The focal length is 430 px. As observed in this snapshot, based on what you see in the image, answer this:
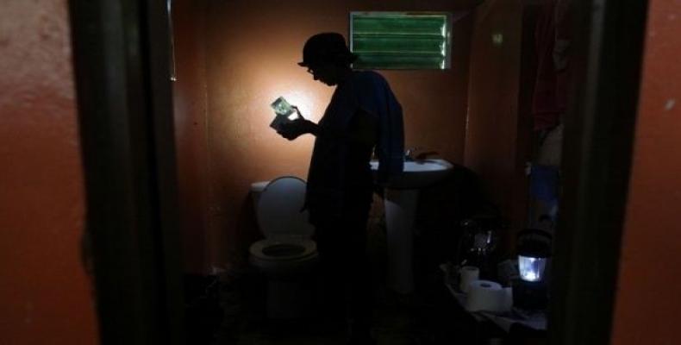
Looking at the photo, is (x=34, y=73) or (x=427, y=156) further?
(x=427, y=156)

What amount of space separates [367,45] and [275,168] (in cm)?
94

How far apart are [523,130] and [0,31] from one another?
1914mm

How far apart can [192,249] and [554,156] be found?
5.81ft

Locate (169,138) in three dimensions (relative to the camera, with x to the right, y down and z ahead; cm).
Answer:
(-27, -5, 68)

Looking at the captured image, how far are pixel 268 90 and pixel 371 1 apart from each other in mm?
807

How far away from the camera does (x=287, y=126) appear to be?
1.78 meters

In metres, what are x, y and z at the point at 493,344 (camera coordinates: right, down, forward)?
(0.52, 0.58, 1.46)

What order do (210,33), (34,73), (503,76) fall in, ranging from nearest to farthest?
(34,73)
(503,76)
(210,33)

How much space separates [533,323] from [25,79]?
1.45 m

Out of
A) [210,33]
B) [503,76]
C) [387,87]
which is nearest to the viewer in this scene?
[387,87]

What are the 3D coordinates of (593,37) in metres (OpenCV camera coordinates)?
(0.37, -0.20, 0.63)

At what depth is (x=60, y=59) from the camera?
0.59m

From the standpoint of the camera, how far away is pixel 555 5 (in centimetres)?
165

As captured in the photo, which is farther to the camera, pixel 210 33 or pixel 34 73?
pixel 210 33

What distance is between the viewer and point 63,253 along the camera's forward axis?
0.63 meters

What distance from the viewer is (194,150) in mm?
2332

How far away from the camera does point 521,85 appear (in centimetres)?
197

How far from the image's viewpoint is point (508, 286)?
166 cm

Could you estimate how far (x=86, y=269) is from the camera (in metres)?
0.63

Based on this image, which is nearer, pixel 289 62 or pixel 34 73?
pixel 34 73

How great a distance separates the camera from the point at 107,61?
585 mm

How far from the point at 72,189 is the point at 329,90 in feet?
6.85
